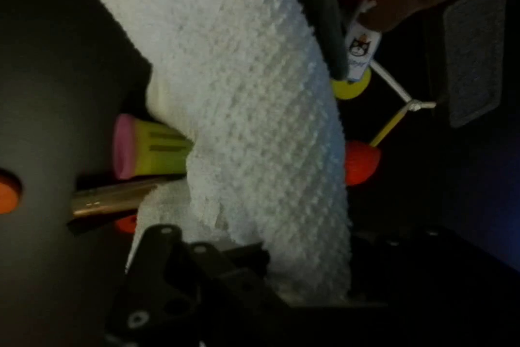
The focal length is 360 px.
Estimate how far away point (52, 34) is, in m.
0.233
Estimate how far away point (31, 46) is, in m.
0.235
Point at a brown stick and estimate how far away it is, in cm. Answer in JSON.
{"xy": [112, 199], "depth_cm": 31.3}
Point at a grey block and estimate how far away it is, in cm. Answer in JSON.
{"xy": [473, 60], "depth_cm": 31.0}
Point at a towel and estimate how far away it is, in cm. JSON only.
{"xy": [267, 143], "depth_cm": 12.7}
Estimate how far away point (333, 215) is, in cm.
12.8
